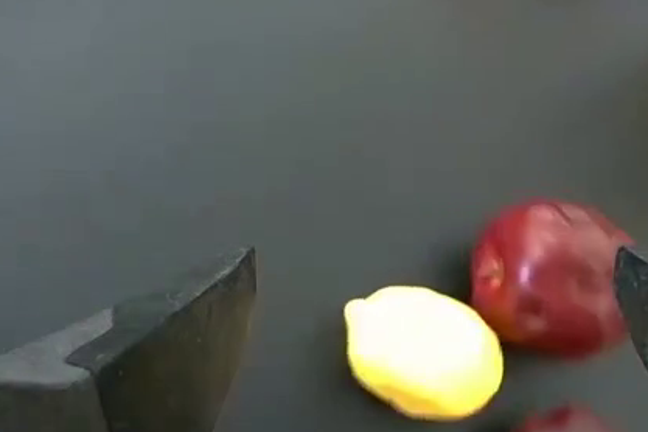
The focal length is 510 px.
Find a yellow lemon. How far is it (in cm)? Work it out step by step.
Pixel: (425, 353)
Opposite edges: (347, 353), (501, 353)
Size in pixels = 501 - 347 = 154 px
True size ~ 6.5 cm
Depth = focal length * true size / size in pixels = 510 * 6.5 / 154 = 21.5 cm
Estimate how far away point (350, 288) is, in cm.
24.4
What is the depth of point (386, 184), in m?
0.277
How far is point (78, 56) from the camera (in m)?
0.251
